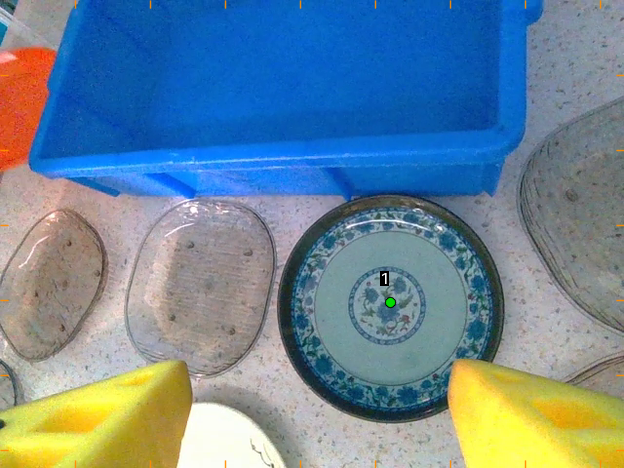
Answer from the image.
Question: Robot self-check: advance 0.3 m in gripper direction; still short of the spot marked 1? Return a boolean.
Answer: false

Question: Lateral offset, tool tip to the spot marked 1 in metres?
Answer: 0.051 m right, roughly.

